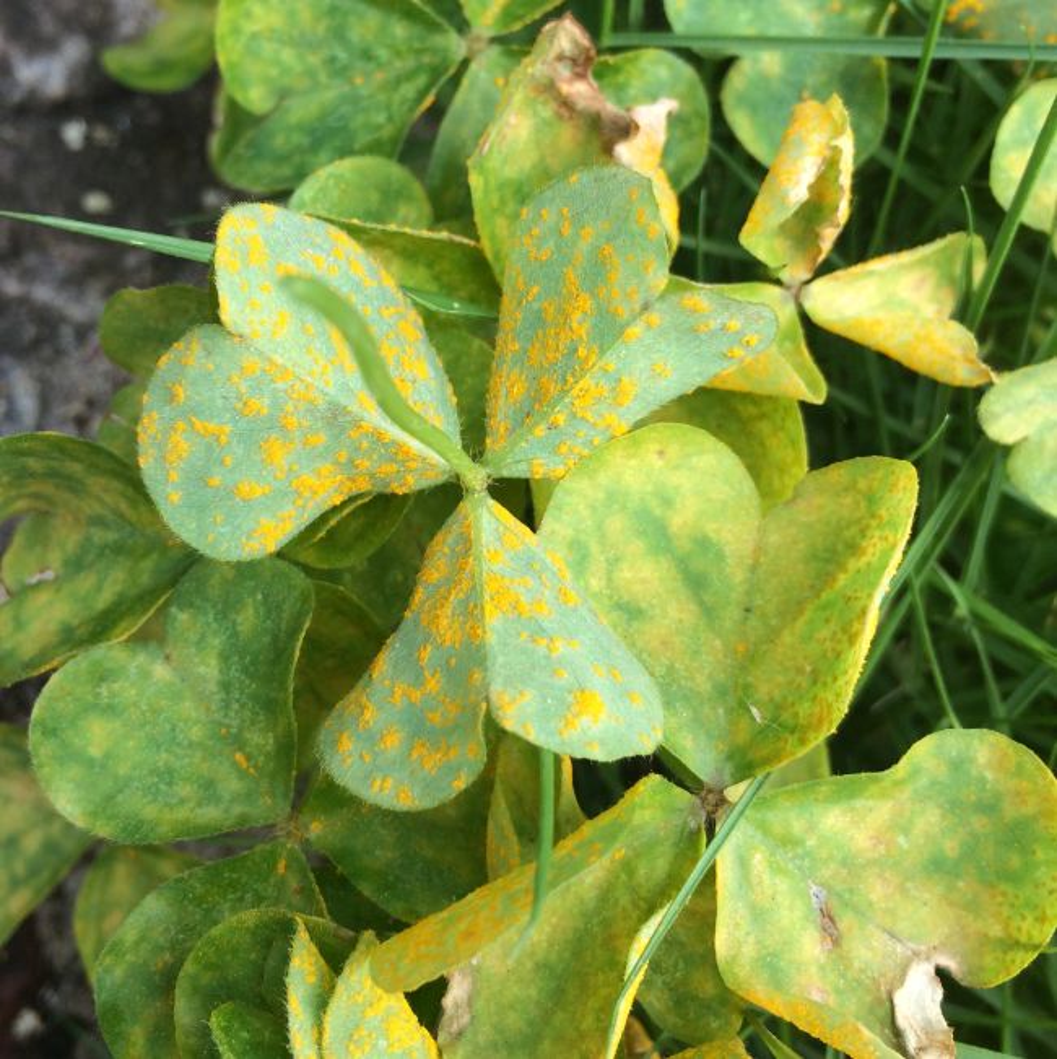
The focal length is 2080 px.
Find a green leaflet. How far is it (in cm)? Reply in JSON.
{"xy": [734, 588], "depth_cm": 11.6}
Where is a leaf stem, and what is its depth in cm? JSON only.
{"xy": [382, 376], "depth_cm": 8.8}
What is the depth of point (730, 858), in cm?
11.4
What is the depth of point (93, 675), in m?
0.121
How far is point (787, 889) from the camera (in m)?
0.114
